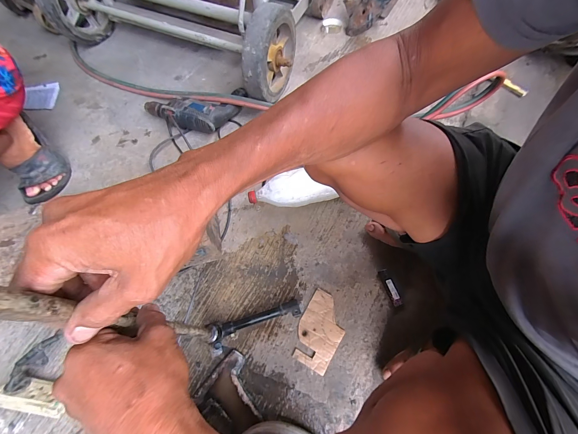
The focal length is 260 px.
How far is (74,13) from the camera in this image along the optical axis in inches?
34.84

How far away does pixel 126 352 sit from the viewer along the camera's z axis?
7.51 inches

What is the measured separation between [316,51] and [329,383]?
3.311 feet

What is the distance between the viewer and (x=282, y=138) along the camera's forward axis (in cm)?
19.7

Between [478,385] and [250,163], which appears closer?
[250,163]

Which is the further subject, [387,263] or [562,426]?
[387,263]

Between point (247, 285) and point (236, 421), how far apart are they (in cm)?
25.0

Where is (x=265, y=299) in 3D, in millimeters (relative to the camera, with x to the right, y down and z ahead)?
(-52, 185, 581)

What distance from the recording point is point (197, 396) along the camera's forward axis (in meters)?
0.508

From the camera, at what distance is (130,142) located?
30.84 inches

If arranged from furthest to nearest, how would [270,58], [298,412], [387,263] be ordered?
[270,58], [387,263], [298,412]

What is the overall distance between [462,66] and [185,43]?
1.033 m

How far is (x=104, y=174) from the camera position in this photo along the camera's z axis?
74.4cm

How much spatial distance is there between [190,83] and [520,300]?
3.278 ft

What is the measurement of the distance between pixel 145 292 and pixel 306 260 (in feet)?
1.558

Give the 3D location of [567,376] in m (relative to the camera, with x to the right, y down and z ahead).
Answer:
(0.280, 0.160, 0.261)

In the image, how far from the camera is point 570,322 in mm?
222

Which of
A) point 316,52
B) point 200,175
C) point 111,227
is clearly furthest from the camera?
point 316,52

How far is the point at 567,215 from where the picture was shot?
20.4 cm

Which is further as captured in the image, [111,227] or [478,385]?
[478,385]

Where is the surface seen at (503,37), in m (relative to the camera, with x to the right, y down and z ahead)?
(0.155, -0.129, 0.187)

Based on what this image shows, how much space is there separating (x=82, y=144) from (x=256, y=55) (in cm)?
59.1

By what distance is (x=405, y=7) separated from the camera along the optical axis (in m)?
1.030
